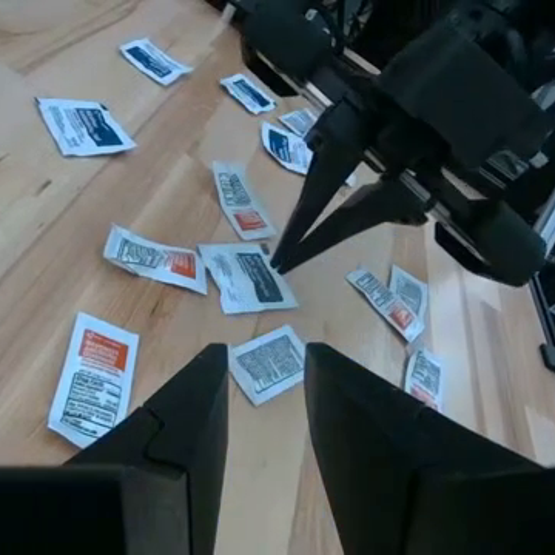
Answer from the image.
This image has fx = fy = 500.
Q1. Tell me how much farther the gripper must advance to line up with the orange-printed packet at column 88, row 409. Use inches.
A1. About 3.0 inches along the axis.

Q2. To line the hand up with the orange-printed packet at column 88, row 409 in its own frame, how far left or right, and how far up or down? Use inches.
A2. It's 2.6 inches left and 2.5 inches down.

